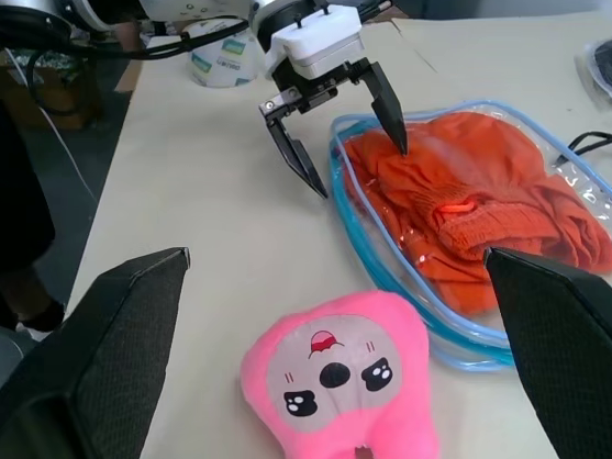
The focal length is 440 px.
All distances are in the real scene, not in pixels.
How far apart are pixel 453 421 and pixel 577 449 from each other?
16.8cm

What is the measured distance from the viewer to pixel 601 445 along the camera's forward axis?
0.212 ft

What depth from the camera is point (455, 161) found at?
13.44 inches

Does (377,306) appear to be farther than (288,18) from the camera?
No

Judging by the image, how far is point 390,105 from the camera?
32.1 cm

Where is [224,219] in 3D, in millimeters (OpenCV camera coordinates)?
(-64, -8, 340)

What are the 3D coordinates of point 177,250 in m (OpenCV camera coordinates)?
(-0.029, 0.005, 0.096)

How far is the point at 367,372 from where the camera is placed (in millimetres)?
195

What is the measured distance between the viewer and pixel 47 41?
1.047 ft

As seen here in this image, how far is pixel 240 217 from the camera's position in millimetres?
339

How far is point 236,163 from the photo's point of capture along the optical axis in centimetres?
39.5

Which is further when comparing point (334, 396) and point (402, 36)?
point (402, 36)

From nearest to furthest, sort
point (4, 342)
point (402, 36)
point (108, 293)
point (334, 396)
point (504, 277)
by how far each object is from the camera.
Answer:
point (108, 293) → point (504, 277) → point (334, 396) → point (4, 342) → point (402, 36)

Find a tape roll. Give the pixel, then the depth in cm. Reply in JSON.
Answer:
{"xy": [221, 55], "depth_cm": 48.9}

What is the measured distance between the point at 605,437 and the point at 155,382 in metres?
0.07

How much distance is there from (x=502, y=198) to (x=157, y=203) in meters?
0.26

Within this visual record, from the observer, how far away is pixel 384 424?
192 millimetres

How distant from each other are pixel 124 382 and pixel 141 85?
0.52m
